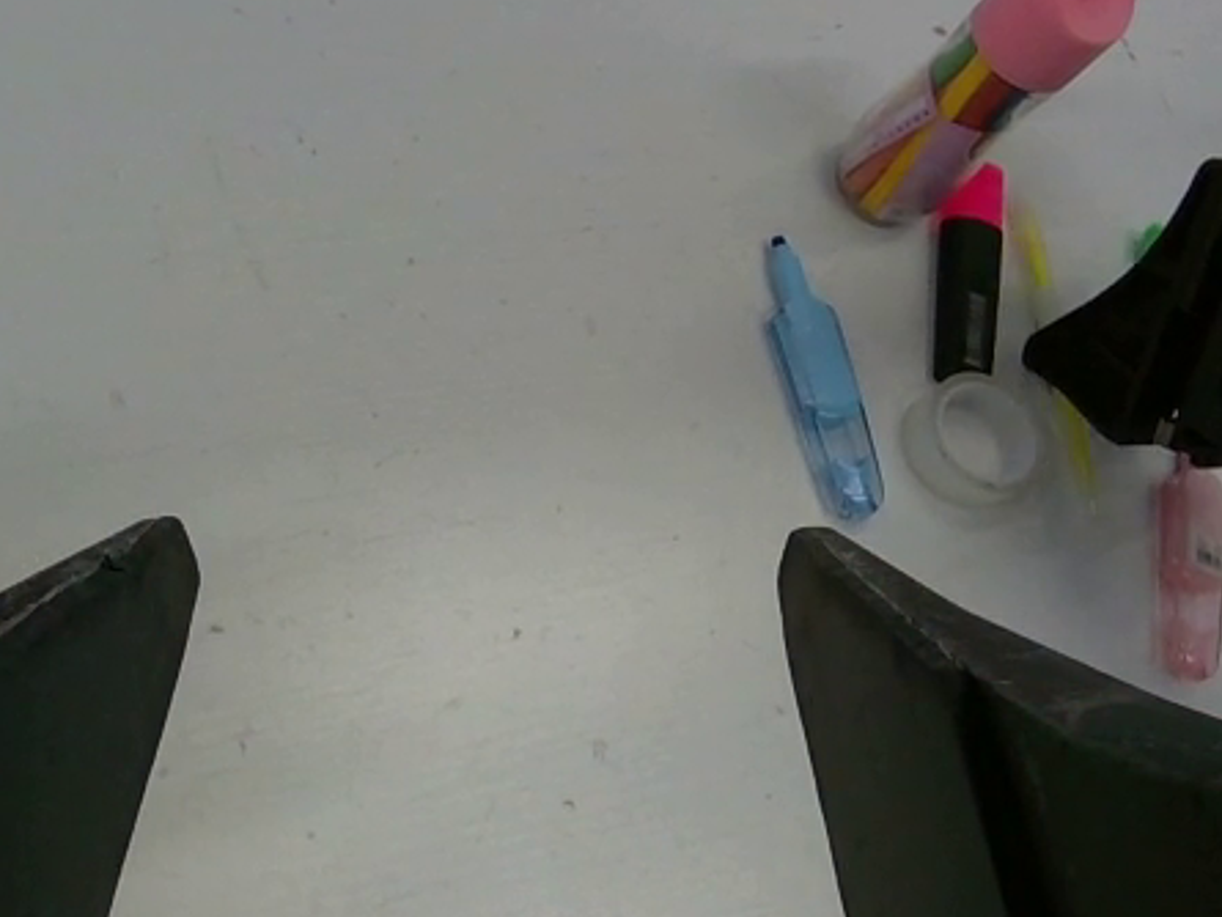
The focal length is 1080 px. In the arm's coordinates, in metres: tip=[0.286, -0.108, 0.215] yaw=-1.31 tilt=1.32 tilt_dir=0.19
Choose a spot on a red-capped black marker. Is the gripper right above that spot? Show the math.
Red-capped black marker: at (970, 223)
Going straight down, the gripper lands at: (323, 746)
Error right in the image ≈ 0.247 m
Error up in the image ≈ 0.217 m
Image right, in the arm's axes = (cos(yaw), sin(yaw)) = (cos(-1.31), sin(-1.31)) = (0.258, -0.966)
Image up, in the arm's axes = (-sin(yaw), cos(yaw)) = (0.966, 0.258)
Move = error right × image right + error up × image up = 0.247 × (0.258, -0.966) + 0.217 × (0.966, 0.258) = (0.273, -0.183) m
Goal = tip + move = (0.286, -0.108) + (0.273, -0.183) = (0.559, -0.291) m
Distance to move = √(0.273² + (-0.183)²) = 0.329 m
Lined up (within 0.02 m)? 0.329 ≥ 0.02, so no
